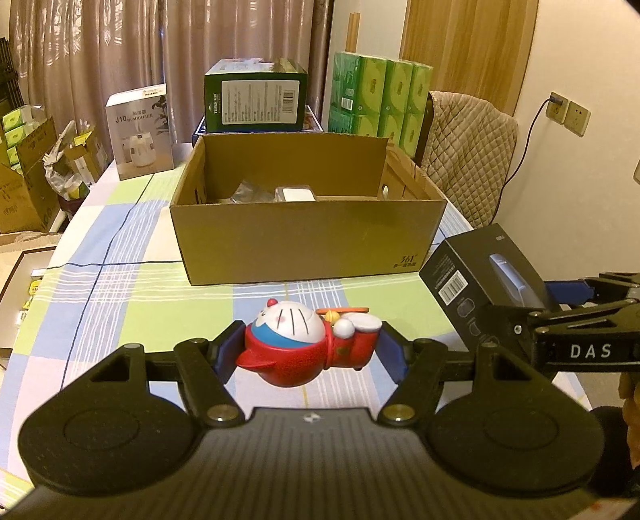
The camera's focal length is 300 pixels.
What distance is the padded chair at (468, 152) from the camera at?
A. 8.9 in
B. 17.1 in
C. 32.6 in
C.
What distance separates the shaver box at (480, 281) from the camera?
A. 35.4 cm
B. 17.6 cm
B.
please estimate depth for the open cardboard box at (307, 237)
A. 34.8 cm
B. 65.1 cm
A.
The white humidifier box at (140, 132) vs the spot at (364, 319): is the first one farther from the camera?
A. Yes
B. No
A.
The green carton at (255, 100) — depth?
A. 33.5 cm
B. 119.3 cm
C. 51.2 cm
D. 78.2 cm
C.
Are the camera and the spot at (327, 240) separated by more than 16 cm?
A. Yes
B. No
A.
